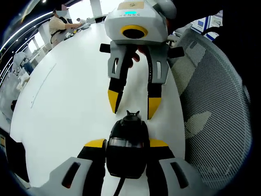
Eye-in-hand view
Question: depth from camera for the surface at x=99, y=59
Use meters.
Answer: Around 0.296m.

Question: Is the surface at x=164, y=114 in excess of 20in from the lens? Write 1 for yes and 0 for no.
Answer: 0

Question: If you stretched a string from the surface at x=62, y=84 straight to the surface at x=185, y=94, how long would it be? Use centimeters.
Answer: I'd say 40.2cm.

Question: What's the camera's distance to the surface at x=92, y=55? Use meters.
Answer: Estimated at 0.321m.

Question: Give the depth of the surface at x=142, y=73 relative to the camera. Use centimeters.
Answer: Approximately 23.7cm.

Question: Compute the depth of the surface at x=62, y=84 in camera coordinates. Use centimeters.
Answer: 24.5cm from the camera.

